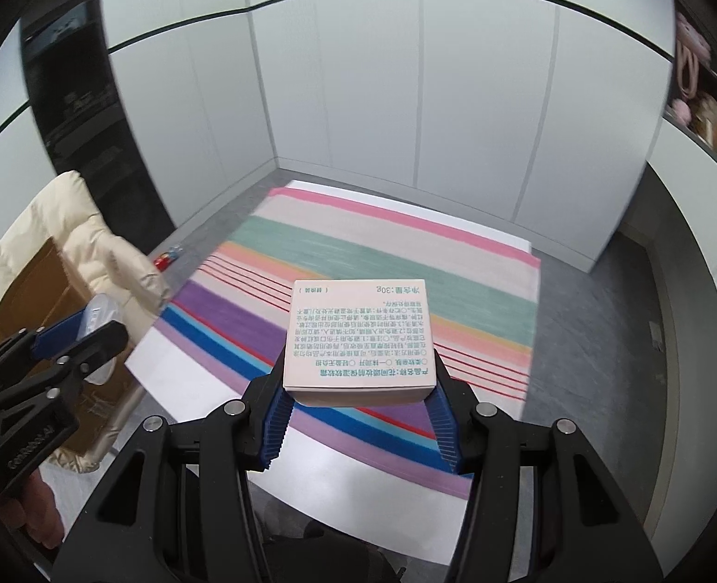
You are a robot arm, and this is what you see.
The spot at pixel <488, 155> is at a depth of 93.5 cm.
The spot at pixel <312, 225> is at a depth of 53.2 cm.
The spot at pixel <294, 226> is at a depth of 53.4 cm.
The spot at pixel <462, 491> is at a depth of 24.8 cm.
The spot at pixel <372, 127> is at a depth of 111.9 cm.
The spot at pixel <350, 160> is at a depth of 132.5 cm.
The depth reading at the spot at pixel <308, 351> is 9.5 cm.
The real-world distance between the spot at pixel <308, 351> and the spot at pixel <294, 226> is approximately 47.4 cm.
